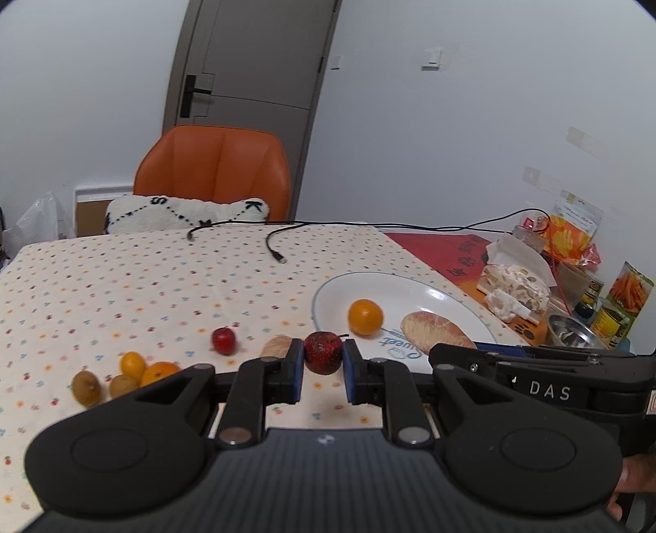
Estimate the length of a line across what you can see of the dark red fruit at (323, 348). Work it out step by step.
Physical span ≈ 2.2 cm
Endpoints: (323, 331), (323, 374)
Span in pixels = 374 − 331 = 43 px
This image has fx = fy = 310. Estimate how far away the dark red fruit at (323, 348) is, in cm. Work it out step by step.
Distance from the camera = focal length × physical span / span in pixels = 310 × 2.2 / 43 = 15.9 cm
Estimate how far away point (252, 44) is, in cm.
129.8
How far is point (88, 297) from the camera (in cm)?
27.3
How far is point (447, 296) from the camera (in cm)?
37.6
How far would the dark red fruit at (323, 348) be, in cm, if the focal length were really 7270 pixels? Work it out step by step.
Distance from the camera = focal length × physical span / span in pixels = 7270 × 2.2 / 43 = 372.0 cm
